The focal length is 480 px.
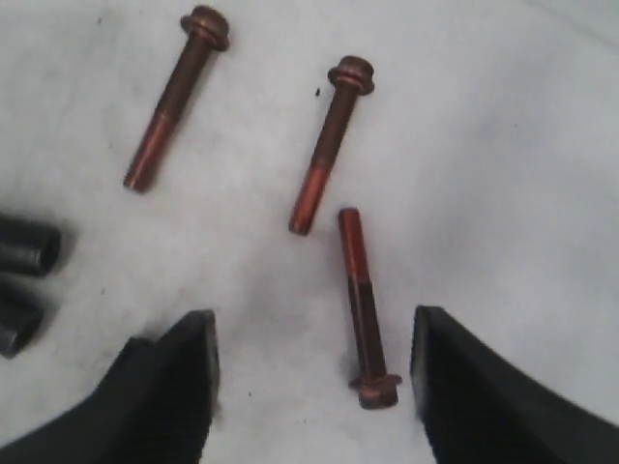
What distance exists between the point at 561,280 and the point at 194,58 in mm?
196

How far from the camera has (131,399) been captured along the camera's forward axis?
0.078 metres

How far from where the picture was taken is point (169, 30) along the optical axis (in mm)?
200

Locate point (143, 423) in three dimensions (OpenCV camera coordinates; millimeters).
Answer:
(-25, 32, 72)

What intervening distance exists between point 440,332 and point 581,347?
0.560ft

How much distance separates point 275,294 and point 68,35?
0.132 meters

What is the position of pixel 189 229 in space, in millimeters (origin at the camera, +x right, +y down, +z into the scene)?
(-49, 7, 193)

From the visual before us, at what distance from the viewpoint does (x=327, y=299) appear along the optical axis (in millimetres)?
203

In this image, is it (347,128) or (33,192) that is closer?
(33,192)

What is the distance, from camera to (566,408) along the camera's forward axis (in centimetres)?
7.4

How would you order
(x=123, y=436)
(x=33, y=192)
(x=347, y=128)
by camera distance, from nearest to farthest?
(x=123, y=436)
(x=33, y=192)
(x=347, y=128)

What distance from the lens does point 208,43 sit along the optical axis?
0.192 meters

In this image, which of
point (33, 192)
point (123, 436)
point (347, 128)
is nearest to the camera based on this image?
point (123, 436)

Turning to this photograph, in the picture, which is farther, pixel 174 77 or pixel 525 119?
pixel 525 119

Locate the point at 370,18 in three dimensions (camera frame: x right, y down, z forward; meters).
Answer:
(0.028, -0.090, 0.225)

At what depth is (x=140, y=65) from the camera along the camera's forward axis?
7.71 inches

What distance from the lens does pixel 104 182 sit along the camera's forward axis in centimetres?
18.7

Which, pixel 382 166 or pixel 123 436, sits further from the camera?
pixel 382 166

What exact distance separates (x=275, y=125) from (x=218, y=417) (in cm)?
12.1

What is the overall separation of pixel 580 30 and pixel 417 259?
6.24 inches

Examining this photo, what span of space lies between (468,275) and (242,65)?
0.454ft

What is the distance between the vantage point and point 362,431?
198 millimetres

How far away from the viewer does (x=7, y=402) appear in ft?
0.555
